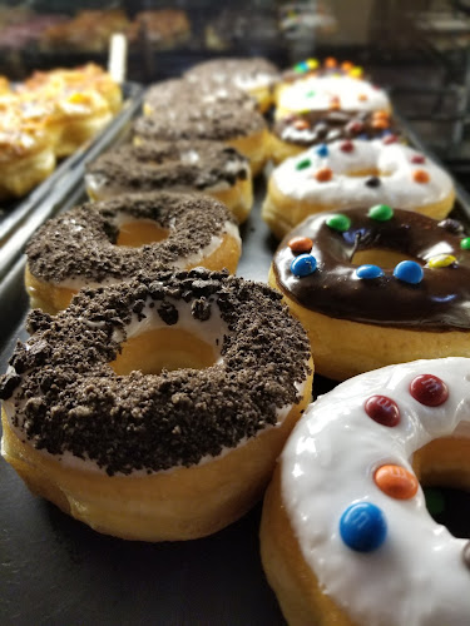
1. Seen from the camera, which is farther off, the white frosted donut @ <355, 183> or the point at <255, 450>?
The white frosted donut @ <355, 183>.
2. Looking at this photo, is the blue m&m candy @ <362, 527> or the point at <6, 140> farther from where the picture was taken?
The point at <6, 140>.
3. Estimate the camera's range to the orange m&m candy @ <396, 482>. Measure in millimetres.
244 mm.
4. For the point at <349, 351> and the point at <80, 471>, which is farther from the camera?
The point at <349, 351>.
